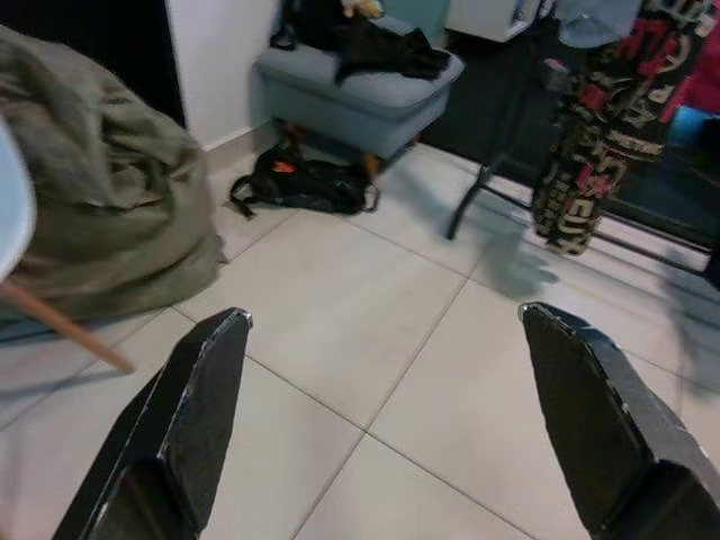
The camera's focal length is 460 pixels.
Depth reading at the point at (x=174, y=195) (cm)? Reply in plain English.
Relative to the camera, the point at (x=174, y=195) sits at a depth of 94 cm.
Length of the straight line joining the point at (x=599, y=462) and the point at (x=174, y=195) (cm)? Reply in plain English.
Taking depth into account, the point at (x=599, y=462) and the point at (x=174, y=195) are 98 cm apart.
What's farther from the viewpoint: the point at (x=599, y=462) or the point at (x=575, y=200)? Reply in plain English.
Depth comparison of the point at (x=599, y=462) and the point at (x=575, y=200): the farther is the point at (x=575, y=200).
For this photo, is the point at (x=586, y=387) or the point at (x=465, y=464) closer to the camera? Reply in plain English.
Measured from the camera, the closer of the point at (x=586, y=387) and the point at (x=465, y=464) is the point at (x=586, y=387).
